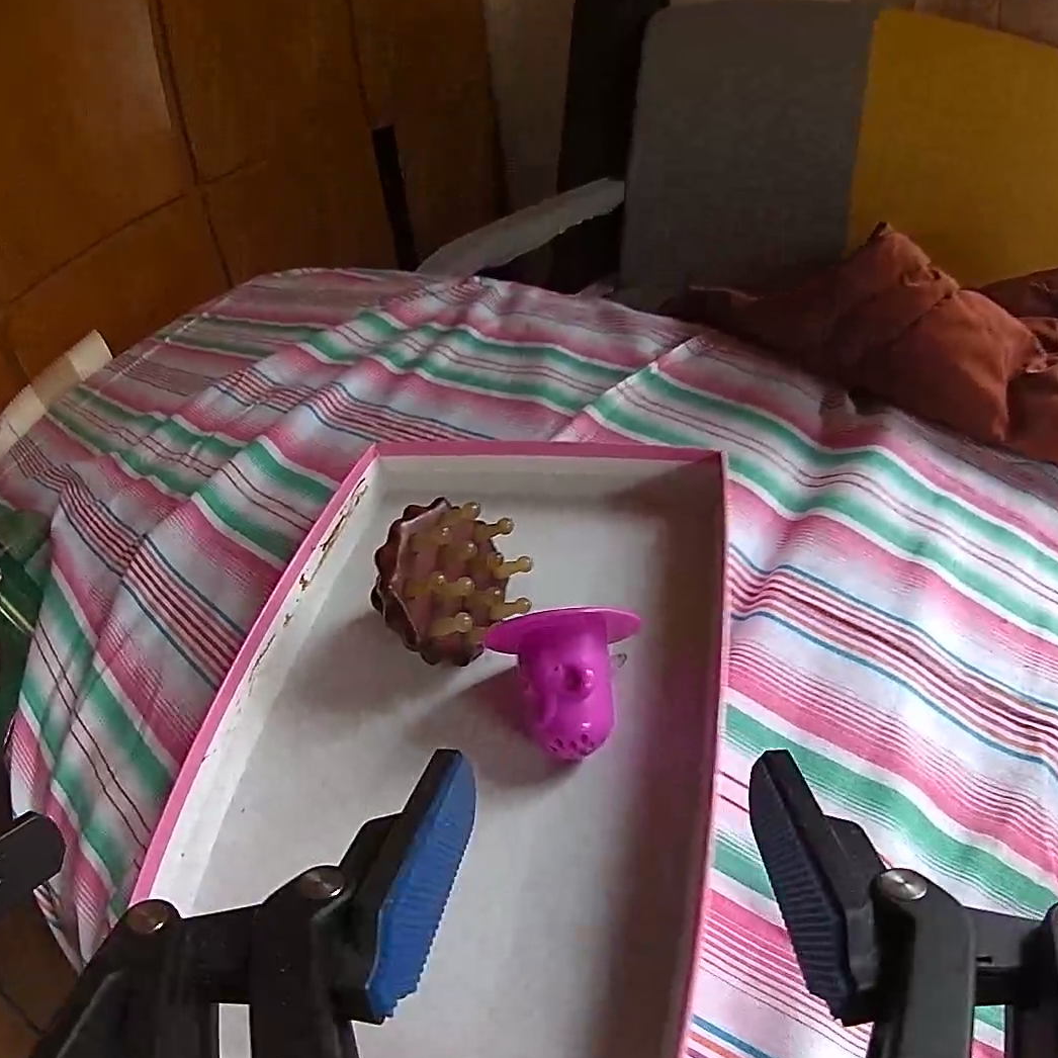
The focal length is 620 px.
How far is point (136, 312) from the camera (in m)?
0.664
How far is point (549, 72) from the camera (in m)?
0.969
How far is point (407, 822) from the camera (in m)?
0.091
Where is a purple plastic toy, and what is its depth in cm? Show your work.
Location: (559, 649)
Endpoints: (534, 739), (568, 607)
Size in the image = sqrt((568 - 534)^2 + (739 - 607)^2) = 136 px
Actual size: about 4.5 cm
Distance from the camera = focal length * actual size / size in the image = 620 * 4.5 / 136 = 20.5 cm
